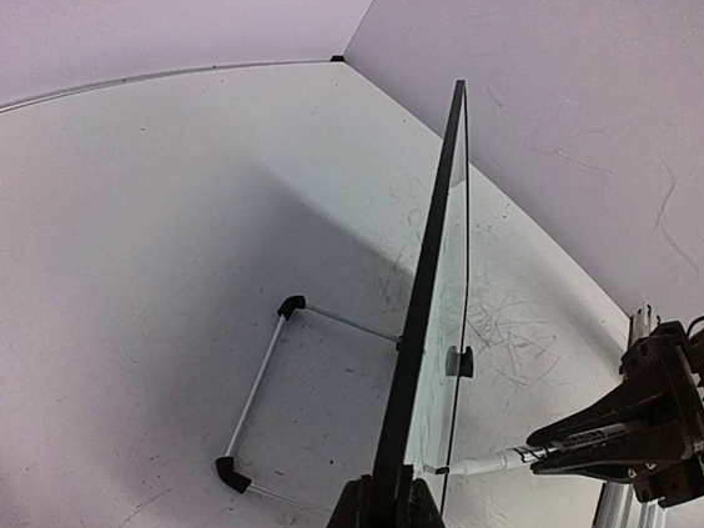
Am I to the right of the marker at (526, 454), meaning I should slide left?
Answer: No
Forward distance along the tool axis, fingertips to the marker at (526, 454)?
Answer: 0.076 meters in the pointing direction.
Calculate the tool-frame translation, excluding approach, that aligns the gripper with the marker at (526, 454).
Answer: Go 0.069 meters to the right and 0.077 meters down.
